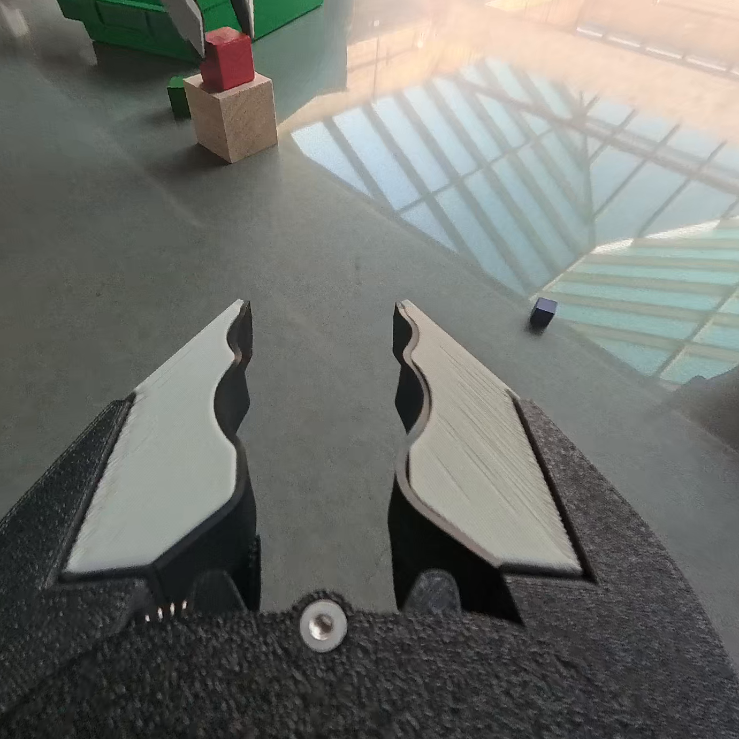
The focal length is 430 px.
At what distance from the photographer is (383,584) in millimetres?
172

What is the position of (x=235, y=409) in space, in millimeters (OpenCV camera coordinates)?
(-32, 9, 100)

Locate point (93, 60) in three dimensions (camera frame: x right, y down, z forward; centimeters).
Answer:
(-32.1, -36.0, 44.9)

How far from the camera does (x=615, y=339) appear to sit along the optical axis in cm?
25.3

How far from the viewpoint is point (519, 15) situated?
587 mm

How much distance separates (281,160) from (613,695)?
37.4 cm

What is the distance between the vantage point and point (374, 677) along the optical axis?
4.9 centimetres

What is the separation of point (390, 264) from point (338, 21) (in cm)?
48.9

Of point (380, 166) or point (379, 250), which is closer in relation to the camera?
point (379, 250)

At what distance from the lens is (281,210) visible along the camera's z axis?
0.305m

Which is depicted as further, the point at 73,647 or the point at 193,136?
the point at 193,136

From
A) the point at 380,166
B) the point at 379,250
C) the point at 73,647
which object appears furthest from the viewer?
the point at 380,166

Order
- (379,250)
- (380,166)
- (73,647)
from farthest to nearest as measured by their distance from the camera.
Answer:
(380,166) → (379,250) → (73,647)

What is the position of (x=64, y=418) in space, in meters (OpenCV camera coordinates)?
(-0.150, 0.023, 0.197)

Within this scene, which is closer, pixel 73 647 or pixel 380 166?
pixel 73 647

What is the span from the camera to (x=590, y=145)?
0.382 meters

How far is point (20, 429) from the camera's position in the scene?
192mm

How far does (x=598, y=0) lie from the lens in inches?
25.03

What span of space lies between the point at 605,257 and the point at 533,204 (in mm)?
66

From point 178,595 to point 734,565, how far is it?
0.214m

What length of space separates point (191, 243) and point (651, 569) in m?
0.289

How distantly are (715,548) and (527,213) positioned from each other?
0.739ft

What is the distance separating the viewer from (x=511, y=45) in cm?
52.0
